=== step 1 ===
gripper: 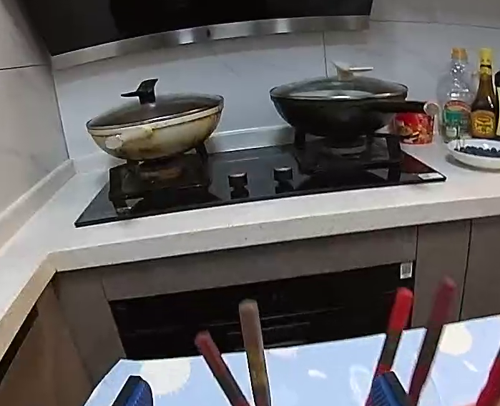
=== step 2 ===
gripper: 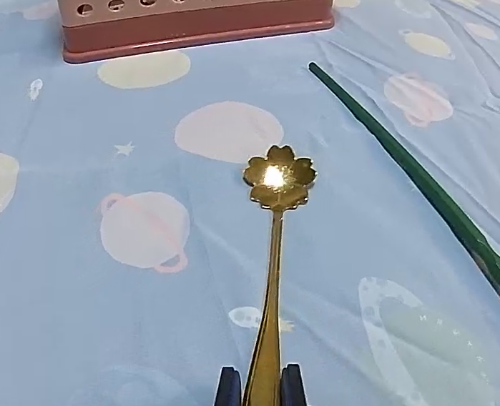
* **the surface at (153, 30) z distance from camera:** 10.1 inches
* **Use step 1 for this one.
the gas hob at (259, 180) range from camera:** 37.6 inches
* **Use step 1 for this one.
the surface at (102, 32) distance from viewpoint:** 43.1 inches
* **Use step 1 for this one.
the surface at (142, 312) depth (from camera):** 31.7 inches
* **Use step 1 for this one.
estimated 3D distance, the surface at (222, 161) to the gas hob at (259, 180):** 8.1 inches
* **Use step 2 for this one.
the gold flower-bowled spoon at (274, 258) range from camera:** 6.2 inches
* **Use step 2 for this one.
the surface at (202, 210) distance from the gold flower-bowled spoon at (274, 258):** 1.4 inches
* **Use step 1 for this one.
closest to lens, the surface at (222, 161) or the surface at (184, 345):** the surface at (184, 345)
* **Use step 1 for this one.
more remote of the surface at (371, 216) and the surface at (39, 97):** the surface at (39, 97)
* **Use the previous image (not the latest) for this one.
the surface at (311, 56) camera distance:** 48.7 inches
